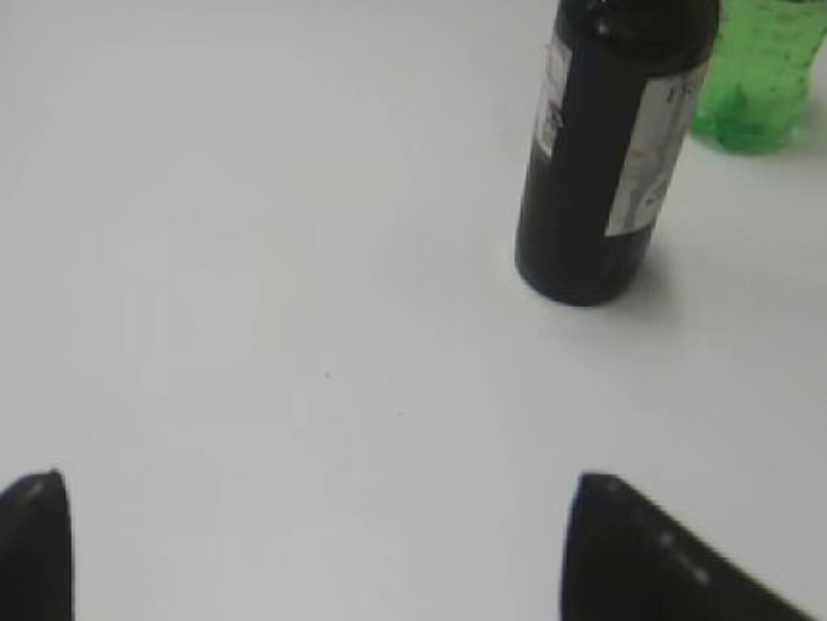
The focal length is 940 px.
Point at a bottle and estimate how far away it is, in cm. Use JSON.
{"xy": [640, 6], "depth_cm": 33.1}
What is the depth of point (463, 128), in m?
0.52
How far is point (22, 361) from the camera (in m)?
0.42
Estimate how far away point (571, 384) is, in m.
0.40
